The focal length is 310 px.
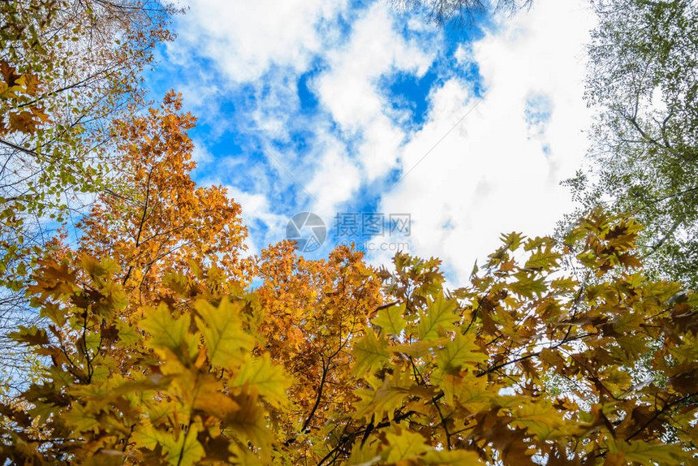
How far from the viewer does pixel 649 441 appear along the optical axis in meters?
1.47

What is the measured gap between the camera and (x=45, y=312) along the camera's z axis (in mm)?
1425

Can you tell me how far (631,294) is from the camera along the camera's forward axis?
6.52 feet

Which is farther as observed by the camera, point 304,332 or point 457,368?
point 304,332

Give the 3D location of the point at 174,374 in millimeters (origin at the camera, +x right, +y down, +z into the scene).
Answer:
(-357, 289, 625)

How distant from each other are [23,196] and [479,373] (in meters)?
5.21

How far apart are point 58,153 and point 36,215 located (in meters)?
0.93

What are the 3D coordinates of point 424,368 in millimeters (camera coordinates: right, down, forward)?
(331, 592, 1332)

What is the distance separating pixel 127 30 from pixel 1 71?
545cm

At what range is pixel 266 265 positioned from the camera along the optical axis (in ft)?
25.1

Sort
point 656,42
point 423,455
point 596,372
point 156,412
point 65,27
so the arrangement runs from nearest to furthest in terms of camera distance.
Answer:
point 423,455 < point 156,412 < point 596,372 < point 65,27 < point 656,42

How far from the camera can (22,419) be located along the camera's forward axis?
1368mm

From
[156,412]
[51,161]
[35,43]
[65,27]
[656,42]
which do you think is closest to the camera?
[156,412]

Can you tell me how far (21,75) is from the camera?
213 centimetres

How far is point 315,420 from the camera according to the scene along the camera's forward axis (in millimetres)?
4383

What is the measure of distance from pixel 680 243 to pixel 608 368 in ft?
22.9

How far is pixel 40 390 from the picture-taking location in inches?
49.9

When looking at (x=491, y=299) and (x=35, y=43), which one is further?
(x=35, y=43)

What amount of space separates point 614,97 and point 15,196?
12.9 meters

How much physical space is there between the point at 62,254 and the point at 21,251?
8.85 ft

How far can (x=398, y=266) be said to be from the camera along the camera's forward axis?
2.61 metres

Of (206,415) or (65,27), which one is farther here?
(65,27)

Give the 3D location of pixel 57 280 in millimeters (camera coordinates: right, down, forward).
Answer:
(-1400, 228, 1468)
